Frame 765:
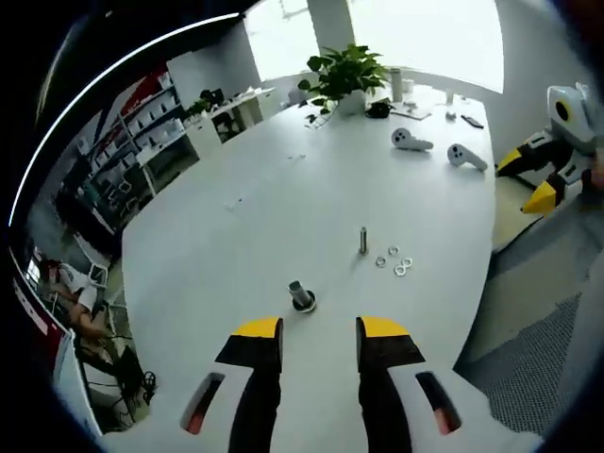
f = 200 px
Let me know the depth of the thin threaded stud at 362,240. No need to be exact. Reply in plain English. The estimated depth of the thin threaded stud at 362,240 from the camera is 30 cm.
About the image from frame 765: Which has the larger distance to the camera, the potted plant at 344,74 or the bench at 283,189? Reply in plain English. Looking at the potted plant at 344,74 and the bench at 283,189, the one further back is the potted plant.
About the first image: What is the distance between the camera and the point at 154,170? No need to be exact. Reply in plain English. The camera depth at the point at 154,170 is 318 cm.
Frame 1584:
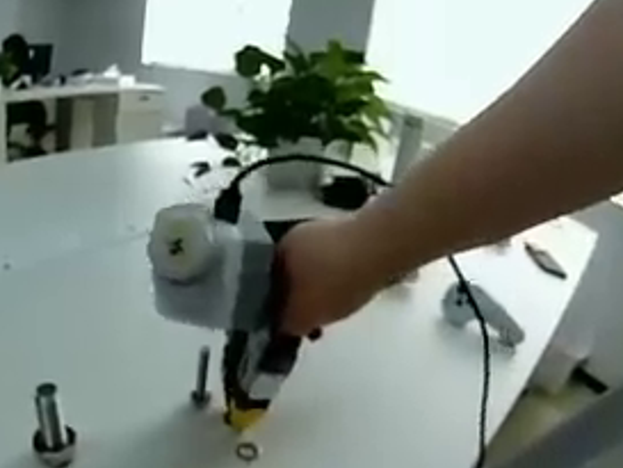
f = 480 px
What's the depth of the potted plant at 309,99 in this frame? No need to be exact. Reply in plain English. The depth of the potted plant at 309,99 is 104 cm.
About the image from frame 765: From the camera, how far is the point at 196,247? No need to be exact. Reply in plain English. The point at 196,247 lies at roughly 42 cm from the camera.
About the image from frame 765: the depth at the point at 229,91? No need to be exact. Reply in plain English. The depth of the point at 229,91 is 383 cm.
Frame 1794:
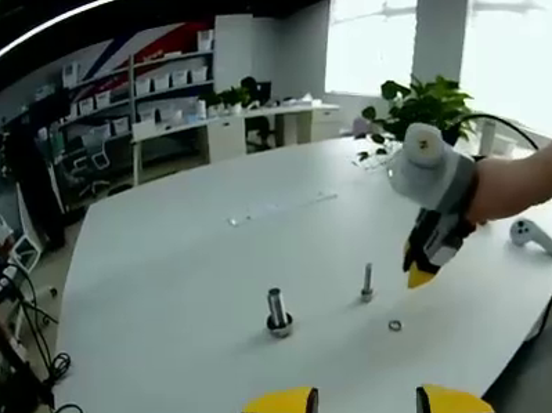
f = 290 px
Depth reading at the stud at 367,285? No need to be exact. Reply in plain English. The image puts the stud at 367,285 at a depth of 39 cm.
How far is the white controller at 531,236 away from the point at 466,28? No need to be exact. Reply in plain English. The straight-line distance between the white controller at 531,236 and the point at 466,28 is 282 cm.
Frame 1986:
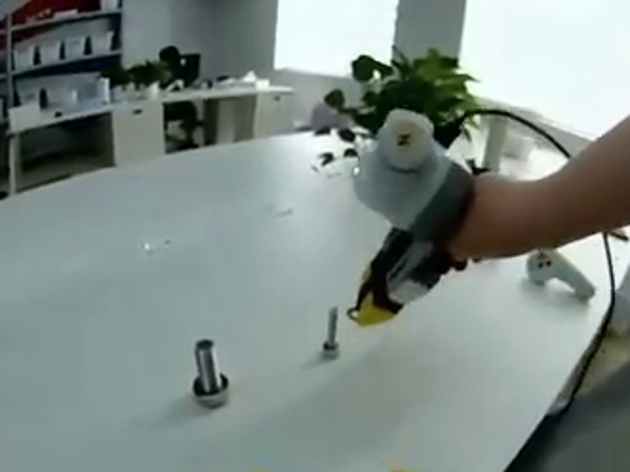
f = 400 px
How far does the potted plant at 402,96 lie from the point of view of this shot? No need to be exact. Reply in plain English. The depth of the potted plant at 402,96 is 100 cm.
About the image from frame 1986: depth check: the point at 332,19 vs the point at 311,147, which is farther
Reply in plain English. Comparing the point at 311,147 and the point at 332,19, the more distant object is the point at 332,19.
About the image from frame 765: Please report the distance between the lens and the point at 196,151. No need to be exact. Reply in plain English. Seen from the camera, the point at 196,151 lies at a depth of 219 cm.
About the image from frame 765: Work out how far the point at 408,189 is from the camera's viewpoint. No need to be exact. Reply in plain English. The estimated depth of the point at 408,189 from the camera is 41 cm.
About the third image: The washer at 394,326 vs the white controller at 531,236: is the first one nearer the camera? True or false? true
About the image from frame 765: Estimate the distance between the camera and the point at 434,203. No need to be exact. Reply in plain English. The estimated depth of the point at 434,203 from the camera is 37 cm.
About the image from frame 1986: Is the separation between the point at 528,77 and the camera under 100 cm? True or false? false
